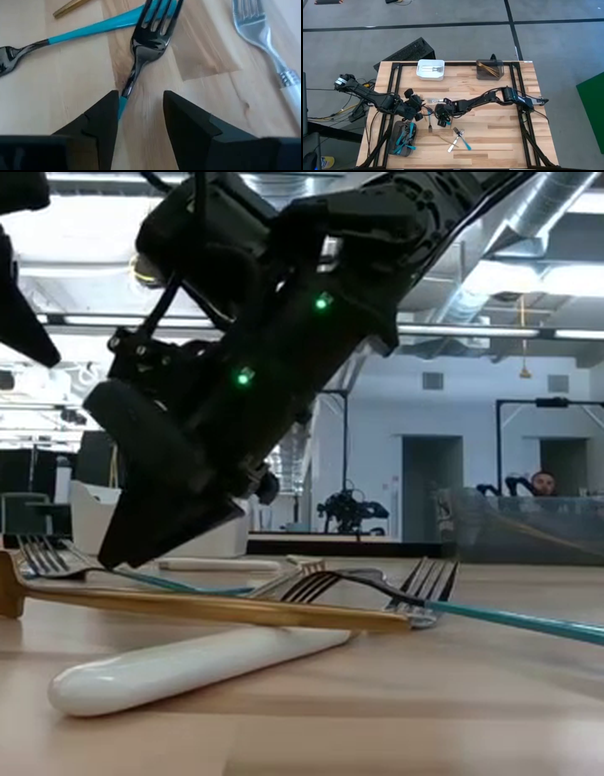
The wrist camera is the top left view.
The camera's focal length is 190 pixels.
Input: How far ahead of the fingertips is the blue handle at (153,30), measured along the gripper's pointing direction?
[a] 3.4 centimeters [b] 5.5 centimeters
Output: a
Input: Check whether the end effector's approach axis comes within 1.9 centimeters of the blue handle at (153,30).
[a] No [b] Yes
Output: a
